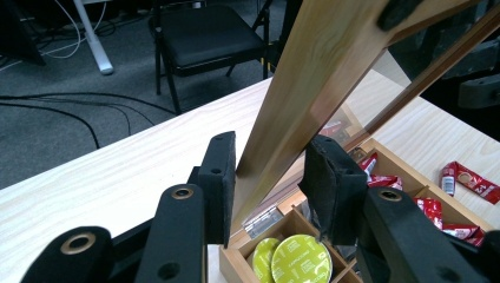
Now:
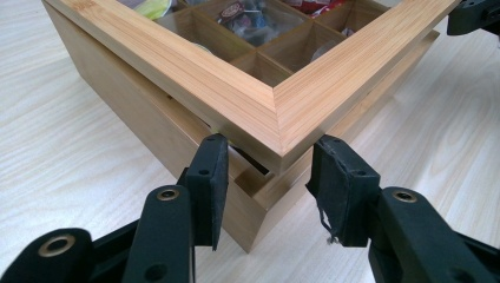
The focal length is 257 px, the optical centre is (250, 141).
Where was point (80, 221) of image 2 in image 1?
out of view
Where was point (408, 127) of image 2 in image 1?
out of view
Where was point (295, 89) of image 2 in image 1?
out of view
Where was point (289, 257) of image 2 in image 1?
out of view
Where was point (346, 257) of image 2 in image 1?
out of view
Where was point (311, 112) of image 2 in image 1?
out of view
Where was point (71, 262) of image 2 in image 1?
on the gripper
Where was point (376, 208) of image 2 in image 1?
on the gripper
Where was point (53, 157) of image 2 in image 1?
out of view
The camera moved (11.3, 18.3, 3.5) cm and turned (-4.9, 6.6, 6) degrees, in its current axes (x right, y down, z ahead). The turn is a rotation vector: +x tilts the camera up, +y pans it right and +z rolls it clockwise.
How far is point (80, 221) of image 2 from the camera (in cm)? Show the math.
In image 1: out of view, so can't triangulate
Estimated depth ≈ 16.7 cm
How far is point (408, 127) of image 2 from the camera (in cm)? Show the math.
In image 1: out of view, so can't triangulate
Estimated depth ≈ 24.9 cm
